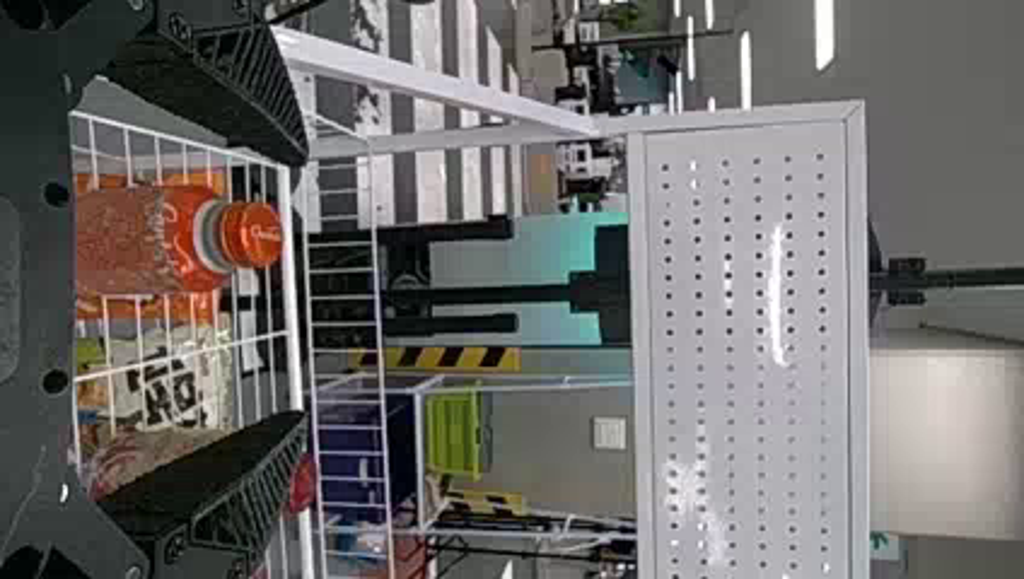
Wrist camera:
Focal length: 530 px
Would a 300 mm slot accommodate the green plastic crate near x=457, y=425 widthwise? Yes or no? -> Yes.
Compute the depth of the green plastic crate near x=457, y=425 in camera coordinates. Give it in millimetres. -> 1928 mm.
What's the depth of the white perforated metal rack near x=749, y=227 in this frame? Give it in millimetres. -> 451 mm.
